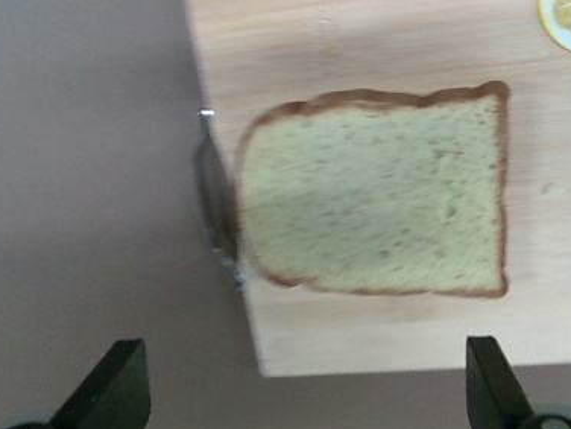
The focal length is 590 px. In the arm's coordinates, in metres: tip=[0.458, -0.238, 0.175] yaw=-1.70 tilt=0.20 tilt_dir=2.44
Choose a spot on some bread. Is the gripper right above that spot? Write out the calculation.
Bread: pixel (368, 190)
Going straight down, the gripper lands at: (354, 169)
Gap right in the image ≈ 0.007 m
Gap up in the image ≈ -0.011 m
Image right, in the arm's axes = (cos(yaw), sin(yaw)) = (cos(-1.70), sin(-1.70)) = (-0.129, -0.992)
Image up, in the arm's axes = (-sin(yaw), cos(yaw)) = (0.992, -0.129)
Move = gap right · image right + gap up · image up = 0.007 · (-0.129, -0.992) + (-0.011) · (0.992, -0.129) = (-0.012, -0.006) m
New position = tip + move = (0.458, -0.238) + (-0.012, -0.006) = (0.446, -0.244) m
Distance to move = √((-0.012)² + (-0.006)²) = 0.013 m
Lined up (within 0.02 m)? 0.013 < 0.02, so yes
